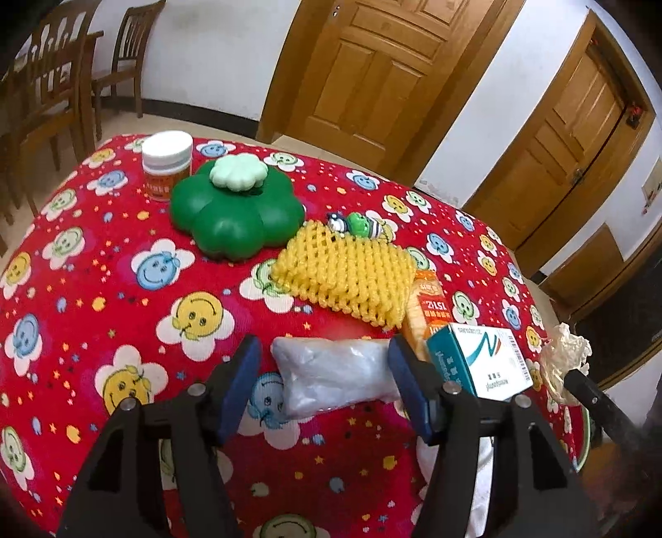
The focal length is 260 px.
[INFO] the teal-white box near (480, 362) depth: 10.8 cm.
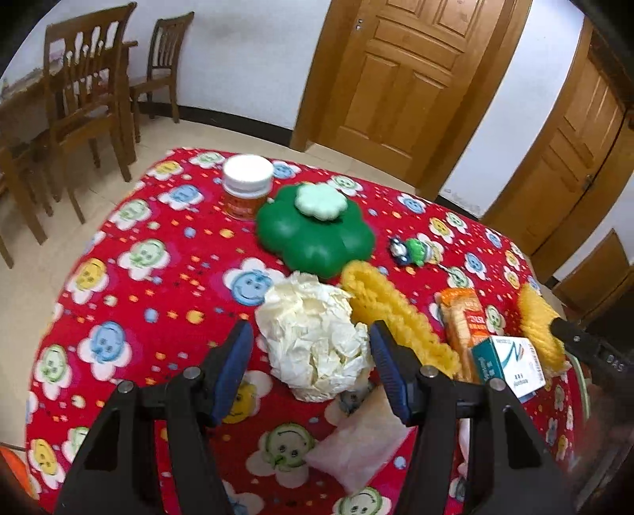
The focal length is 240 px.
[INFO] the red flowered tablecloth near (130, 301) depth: 12.5 cm.
